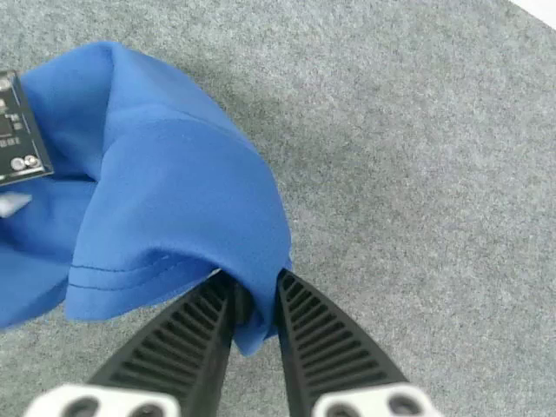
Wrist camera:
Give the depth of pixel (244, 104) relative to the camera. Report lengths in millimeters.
approximately 318 millimetres
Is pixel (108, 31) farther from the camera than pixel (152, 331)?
yes
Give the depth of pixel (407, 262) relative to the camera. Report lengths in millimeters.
approximately 360 millimetres
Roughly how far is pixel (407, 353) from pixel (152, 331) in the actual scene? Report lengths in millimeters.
approximately 317 millimetres
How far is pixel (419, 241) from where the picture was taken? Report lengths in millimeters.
approximately 365 millimetres
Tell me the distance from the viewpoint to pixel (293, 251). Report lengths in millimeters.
approximately 326 millimetres
